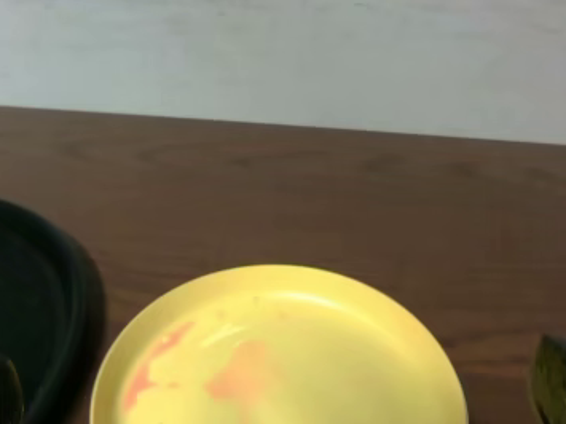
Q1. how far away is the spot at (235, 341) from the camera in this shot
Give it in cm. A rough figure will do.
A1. Depth: 31 cm.

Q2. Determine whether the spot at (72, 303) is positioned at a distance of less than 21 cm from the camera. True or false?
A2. False.

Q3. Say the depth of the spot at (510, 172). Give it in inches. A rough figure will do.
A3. Its depth is about 21 in.

